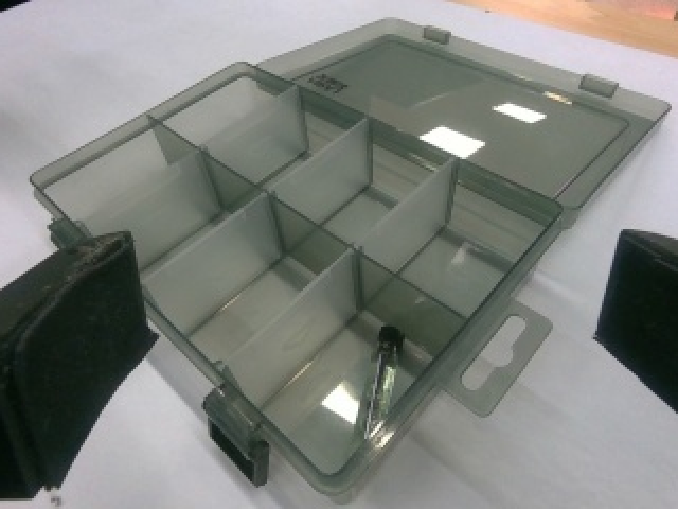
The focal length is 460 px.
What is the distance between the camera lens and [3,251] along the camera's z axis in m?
0.242

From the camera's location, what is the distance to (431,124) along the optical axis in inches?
10.97

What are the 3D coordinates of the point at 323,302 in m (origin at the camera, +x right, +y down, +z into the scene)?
(-0.006, 0.017, 0.168)

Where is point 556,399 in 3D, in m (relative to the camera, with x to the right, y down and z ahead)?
(0.080, 0.053, 0.168)

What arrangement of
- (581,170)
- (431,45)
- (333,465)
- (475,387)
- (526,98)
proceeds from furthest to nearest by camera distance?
1. (431,45)
2. (526,98)
3. (581,170)
4. (333,465)
5. (475,387)

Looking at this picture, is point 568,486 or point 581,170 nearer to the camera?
point 568,486

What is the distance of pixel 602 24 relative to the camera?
0.380 meters

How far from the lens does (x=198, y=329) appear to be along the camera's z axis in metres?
0.198

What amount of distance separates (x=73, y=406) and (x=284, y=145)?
203 mm

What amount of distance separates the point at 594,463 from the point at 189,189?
19.8 centimetres

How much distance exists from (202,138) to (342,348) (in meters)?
0.150

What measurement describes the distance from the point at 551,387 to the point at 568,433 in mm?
17

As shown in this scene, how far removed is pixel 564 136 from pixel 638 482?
18.1 cm

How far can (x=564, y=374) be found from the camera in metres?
0.174

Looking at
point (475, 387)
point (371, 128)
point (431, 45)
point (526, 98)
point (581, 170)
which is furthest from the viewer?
point (431, 45)

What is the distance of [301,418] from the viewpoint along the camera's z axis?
0.559 feet

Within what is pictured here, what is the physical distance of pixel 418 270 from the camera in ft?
0.685

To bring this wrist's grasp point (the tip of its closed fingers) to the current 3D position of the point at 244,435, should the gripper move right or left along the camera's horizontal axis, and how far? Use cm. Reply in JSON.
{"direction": "left", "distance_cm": 3.6}

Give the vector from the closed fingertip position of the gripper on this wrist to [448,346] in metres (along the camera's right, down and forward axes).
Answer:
(0.024, 0.021, 0.027)

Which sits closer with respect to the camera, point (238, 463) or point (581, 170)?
point (238, 463)

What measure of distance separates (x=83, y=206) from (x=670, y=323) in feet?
0.781

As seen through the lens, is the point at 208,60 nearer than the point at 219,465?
No

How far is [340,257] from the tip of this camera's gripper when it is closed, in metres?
0.052

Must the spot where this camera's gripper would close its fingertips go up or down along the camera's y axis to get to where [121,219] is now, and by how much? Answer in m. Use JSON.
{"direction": "up", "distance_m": 0.022}

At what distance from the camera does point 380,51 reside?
1.108 feet

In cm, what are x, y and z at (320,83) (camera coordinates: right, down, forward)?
(-1.2, -11.7, 31.5)

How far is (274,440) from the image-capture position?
0.422 feet
